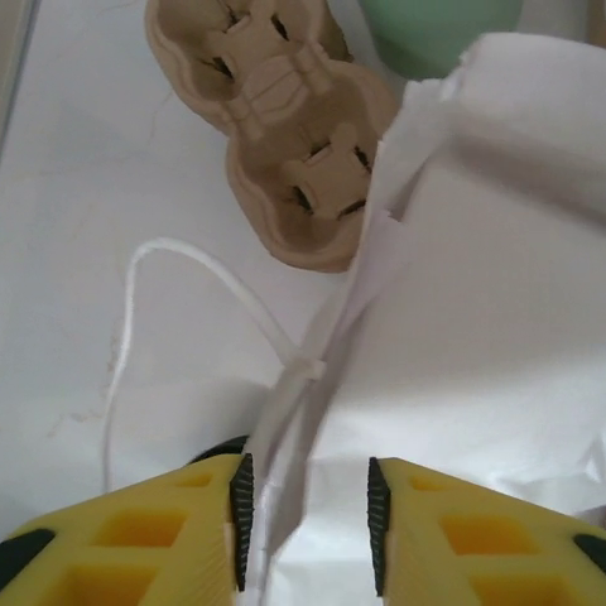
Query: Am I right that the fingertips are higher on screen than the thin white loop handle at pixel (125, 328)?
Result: No.
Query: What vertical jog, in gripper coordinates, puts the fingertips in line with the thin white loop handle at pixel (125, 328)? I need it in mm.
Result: Down 142 mm.
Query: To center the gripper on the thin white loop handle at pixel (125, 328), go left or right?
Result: Left.
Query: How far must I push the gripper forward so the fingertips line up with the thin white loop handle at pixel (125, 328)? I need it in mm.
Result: Roughly 306 mm.
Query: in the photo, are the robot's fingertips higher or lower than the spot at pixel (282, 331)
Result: Lower.
